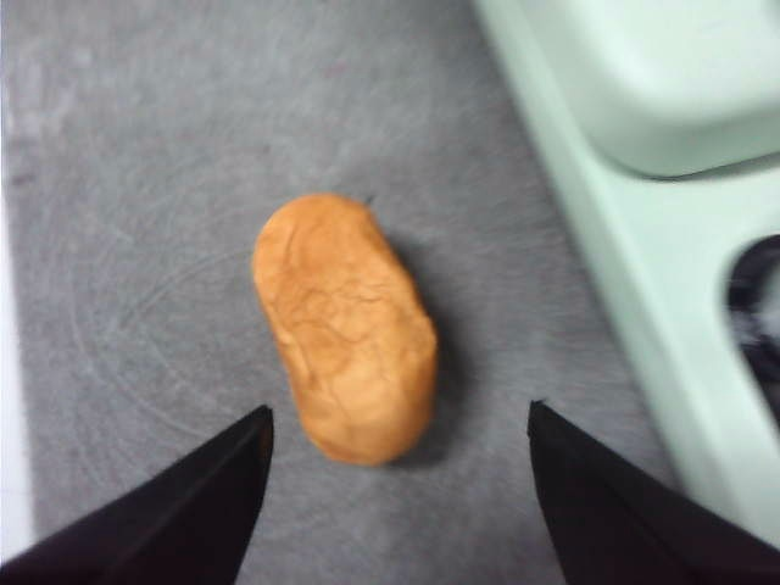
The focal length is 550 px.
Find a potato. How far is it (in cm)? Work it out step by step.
Location: (344, 327)
Opposite edges: (306, 196), (396, 457)
Apparent span = √((396 − 306)² + (457 − 196)²) = 276 px
Actual span ≈ 9.0 cm
Distance from the camera = focal length × actual span / apparent span = 550 × 9.0 / 276 = 17.9 cm
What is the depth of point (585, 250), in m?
0.187
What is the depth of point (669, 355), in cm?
15.5
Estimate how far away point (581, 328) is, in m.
0.212
